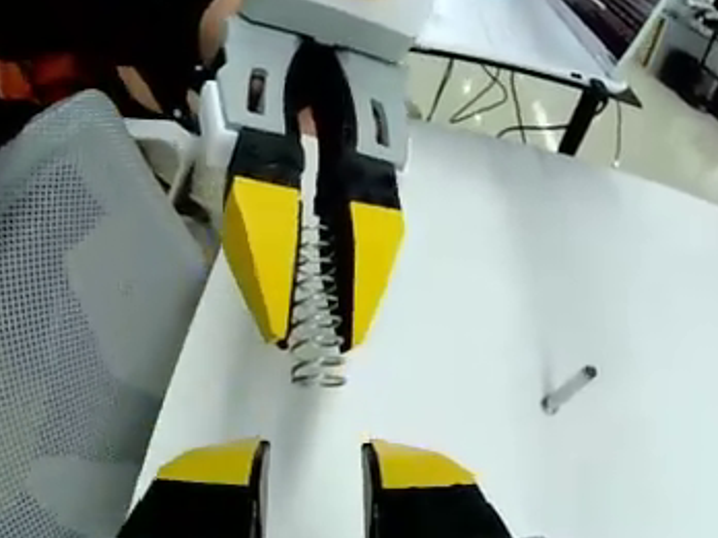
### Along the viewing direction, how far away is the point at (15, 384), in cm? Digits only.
18.0

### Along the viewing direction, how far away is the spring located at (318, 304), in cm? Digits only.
12.8

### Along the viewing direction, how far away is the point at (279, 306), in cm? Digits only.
11.8

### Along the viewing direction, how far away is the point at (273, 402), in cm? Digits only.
27.5

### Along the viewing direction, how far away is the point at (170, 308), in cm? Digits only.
29.9

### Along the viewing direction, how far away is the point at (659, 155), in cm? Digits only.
235.8

